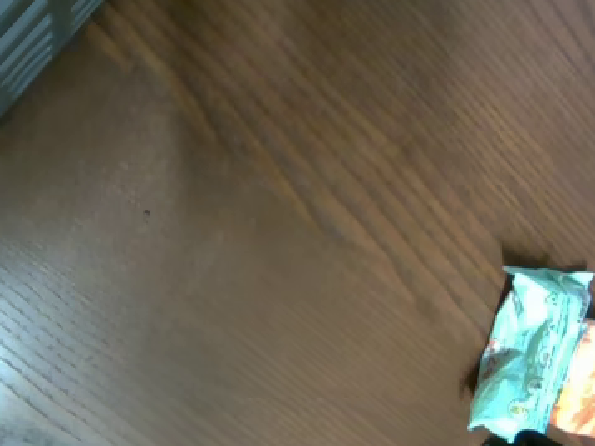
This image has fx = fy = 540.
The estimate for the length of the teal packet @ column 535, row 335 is 10.9 centimeters.
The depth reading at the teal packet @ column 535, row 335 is 33.1 centimeters.
